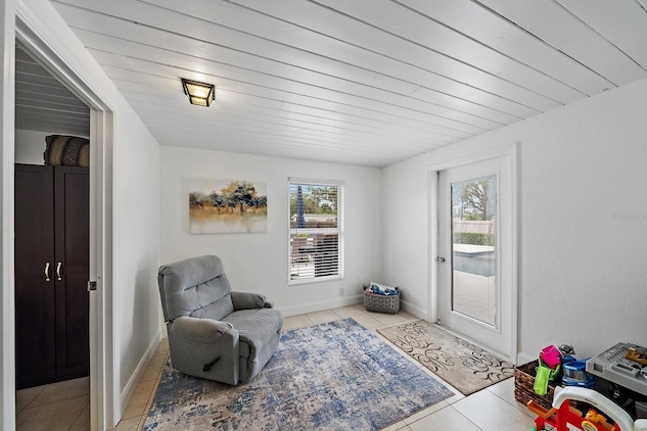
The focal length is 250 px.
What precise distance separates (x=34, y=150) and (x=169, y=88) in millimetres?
1811

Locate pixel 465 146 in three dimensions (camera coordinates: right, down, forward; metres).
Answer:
(1.61, -0.78, 2.83)

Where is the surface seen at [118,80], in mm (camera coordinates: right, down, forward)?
(-1318, -867, 1599)

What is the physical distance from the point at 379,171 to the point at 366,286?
195 centimetres

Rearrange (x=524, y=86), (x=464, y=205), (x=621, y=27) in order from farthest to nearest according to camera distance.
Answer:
(x=464, y=205) → (x=524, y=86) → (x=621, y=27)

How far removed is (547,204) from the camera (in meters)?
2.12

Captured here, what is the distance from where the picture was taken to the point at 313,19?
1112mm

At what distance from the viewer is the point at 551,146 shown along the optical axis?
2.09 metres

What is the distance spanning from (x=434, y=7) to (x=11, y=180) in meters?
1.69

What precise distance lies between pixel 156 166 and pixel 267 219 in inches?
55.7

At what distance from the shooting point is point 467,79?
5.18 ft

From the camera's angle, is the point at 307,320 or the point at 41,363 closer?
the point at 41,363

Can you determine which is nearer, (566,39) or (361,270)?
(566,39)

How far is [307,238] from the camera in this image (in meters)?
3.78

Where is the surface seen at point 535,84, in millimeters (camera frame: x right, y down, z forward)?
(1394, -865, 1652)

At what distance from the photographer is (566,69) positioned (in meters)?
1.50

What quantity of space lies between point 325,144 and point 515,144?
1.89 m

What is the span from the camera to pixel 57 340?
2072 mm

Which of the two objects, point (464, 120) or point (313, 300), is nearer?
point (464, 120)

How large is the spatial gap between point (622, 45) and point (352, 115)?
1557 millimetres

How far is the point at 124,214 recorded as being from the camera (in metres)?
1.84

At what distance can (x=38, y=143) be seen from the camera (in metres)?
2.34

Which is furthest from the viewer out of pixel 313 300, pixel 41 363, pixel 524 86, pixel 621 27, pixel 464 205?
pixel 313 300
